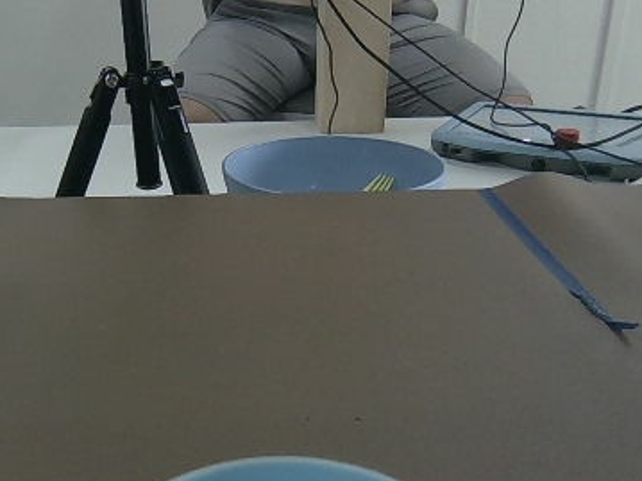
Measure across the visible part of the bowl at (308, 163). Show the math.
True size ≈ 19.6 cm
Edge pixels: (222, 164), (442, 164)
Size in pixels = 442 − 222 = 220 px
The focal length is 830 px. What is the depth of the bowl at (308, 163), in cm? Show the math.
Distance = focal length × true size ÷ size in pixels = 830 × 19.6 ÷ 220 = 73.9 cm
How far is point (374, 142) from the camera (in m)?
0.808
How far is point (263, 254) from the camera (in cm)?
53.7
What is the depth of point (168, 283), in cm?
50.0
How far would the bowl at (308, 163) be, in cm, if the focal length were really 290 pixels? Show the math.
Distance = focal length × true size ÷ size in pixels = 290 × 19.6 ÷ 220 = 25.8 cm
